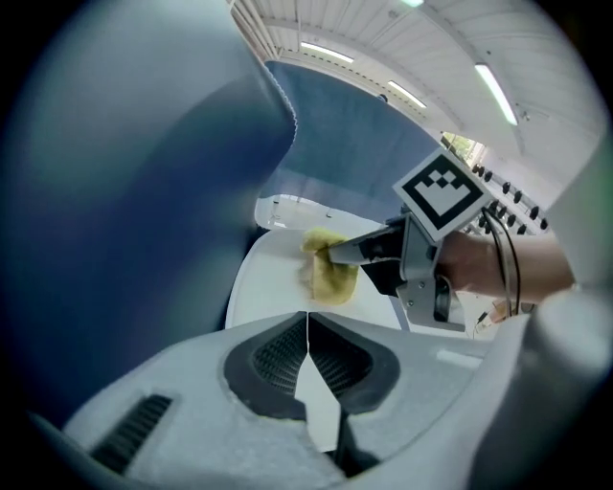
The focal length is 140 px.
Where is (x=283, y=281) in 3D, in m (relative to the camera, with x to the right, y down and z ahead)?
(-0.039, 0.066, 0.240)

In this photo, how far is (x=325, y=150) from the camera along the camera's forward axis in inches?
12.53

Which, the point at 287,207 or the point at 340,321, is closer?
the point at 340,321

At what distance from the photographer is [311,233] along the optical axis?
0.223m

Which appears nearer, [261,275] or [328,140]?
[261,275]

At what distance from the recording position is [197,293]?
0.117m

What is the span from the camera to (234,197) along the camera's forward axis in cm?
16.9

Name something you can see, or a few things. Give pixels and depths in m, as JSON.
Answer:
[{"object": "cloth", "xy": [332, 274], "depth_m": 0.207}, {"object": "seat", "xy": [274, 286], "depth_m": 0.228}]

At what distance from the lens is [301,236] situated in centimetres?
33.4

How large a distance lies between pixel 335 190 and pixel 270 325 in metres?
0.396

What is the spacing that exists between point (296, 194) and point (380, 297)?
34.8 cm

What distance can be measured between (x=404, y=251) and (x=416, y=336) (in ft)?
0.236

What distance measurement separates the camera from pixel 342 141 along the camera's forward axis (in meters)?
0.300

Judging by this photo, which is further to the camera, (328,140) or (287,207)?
(287,207)

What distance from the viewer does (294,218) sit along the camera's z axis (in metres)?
1.152

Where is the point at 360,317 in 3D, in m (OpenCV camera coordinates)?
(0.097, 0.133, 0.234)

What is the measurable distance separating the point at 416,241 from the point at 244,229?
240mm

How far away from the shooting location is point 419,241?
10.1 cm
